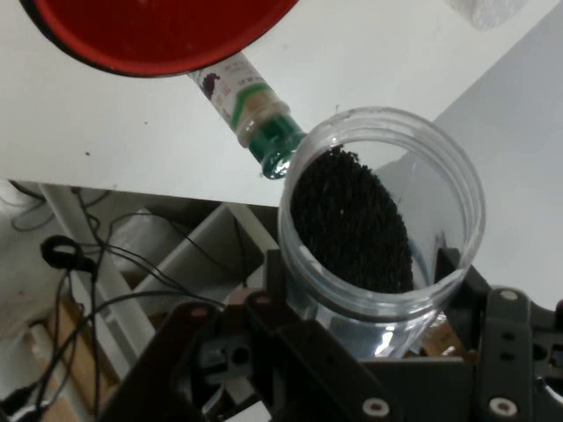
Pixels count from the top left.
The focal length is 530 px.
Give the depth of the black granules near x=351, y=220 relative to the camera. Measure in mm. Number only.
195
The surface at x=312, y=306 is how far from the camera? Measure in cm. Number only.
16.9
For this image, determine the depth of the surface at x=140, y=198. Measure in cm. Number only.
144.8
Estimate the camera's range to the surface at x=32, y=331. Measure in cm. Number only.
161.6
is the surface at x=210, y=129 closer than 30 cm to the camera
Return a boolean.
False
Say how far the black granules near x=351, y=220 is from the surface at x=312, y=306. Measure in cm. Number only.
4.0
